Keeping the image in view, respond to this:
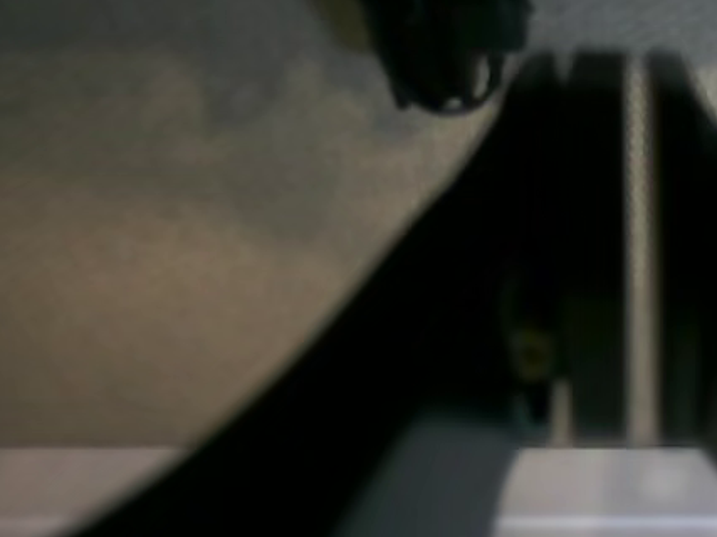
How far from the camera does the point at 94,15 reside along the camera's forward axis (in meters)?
0.772

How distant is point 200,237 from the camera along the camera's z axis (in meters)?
0.954

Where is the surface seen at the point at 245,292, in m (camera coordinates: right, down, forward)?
(-0.103, 0.023, 1.009)

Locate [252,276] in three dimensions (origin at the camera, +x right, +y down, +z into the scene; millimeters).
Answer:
(-95, 6, 988)

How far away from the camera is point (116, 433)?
125.6cm

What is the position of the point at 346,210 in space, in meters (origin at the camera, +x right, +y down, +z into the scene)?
(-0.006, -0.054, 0.891)

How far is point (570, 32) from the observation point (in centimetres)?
70.4

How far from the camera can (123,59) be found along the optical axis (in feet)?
2.636

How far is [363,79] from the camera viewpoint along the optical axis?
0.771 metres

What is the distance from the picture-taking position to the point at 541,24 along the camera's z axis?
0.703 meters

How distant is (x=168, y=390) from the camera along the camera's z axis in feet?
3.830

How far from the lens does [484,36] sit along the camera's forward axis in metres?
0.653
